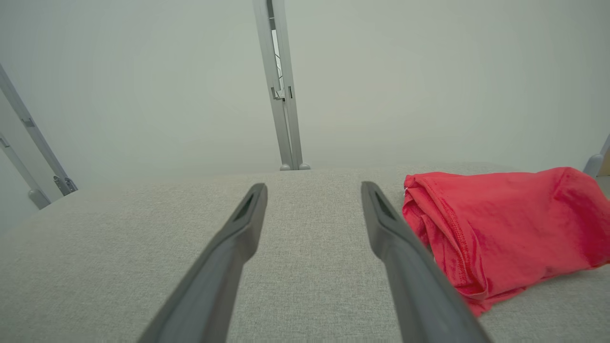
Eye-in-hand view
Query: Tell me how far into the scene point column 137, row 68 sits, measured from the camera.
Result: approx. 74 cm
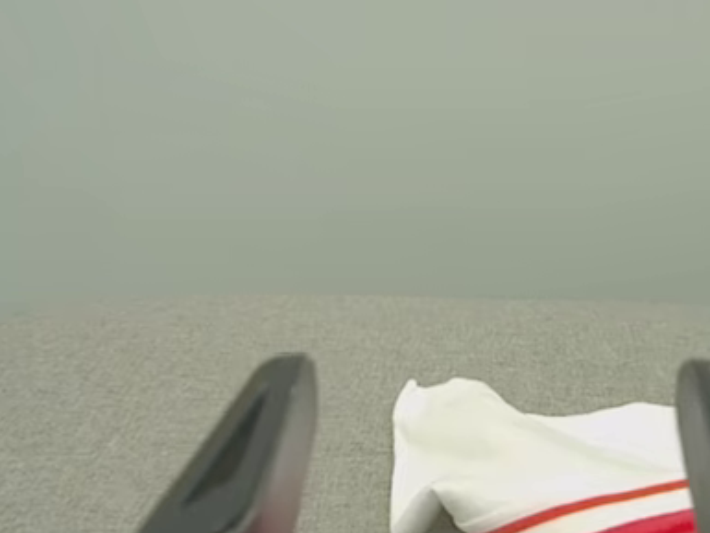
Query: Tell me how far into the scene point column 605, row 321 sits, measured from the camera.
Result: approx. 43 cm
